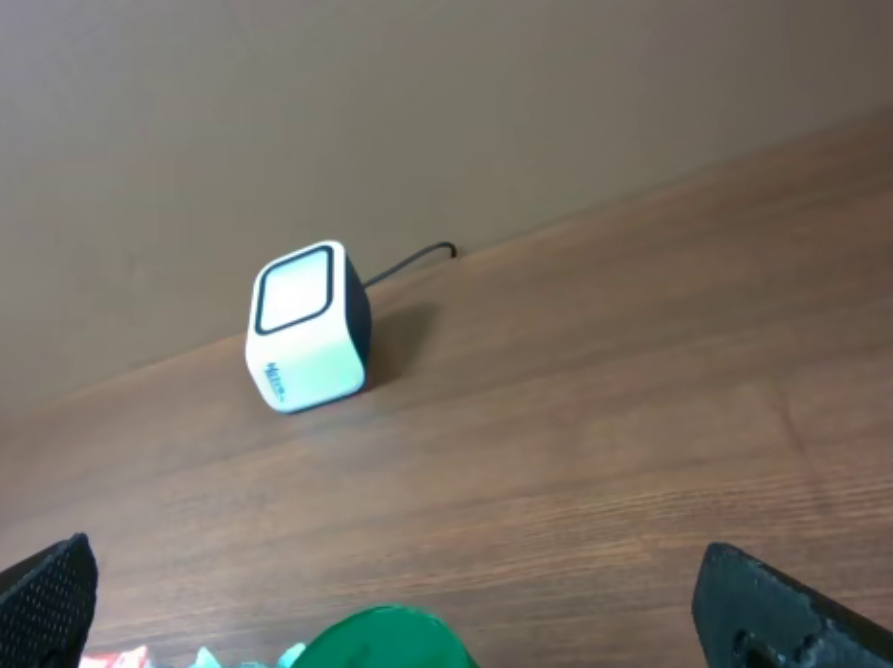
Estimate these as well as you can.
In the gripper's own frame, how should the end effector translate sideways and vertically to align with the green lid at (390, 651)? Left 0.002 m / down 0.092 m.
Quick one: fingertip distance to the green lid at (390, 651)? Approx. 0.110 m.
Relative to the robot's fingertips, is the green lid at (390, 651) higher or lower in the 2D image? Lower.
